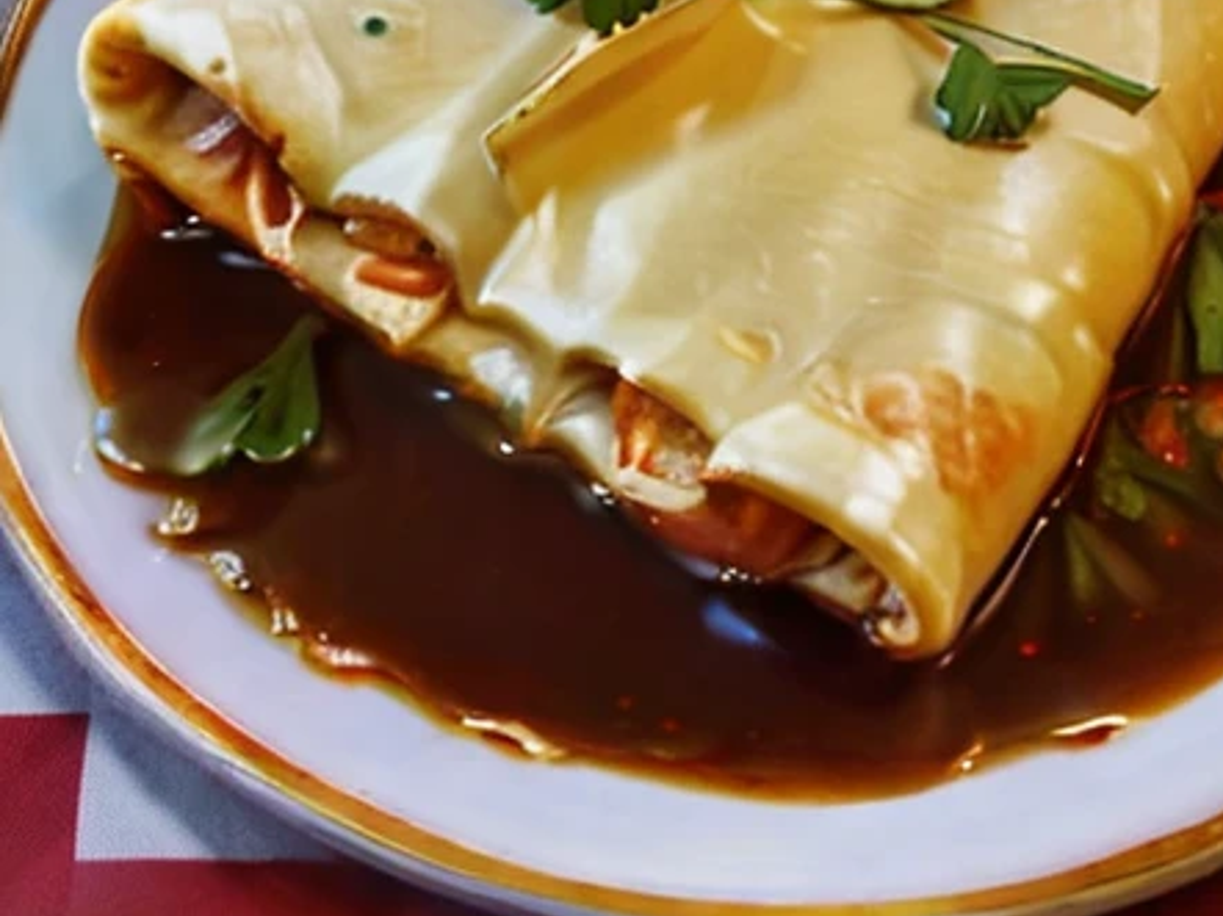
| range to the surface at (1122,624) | 385 mm |
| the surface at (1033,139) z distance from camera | 409 mm |
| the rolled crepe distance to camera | 407 mm |
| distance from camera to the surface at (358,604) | 385 mm |
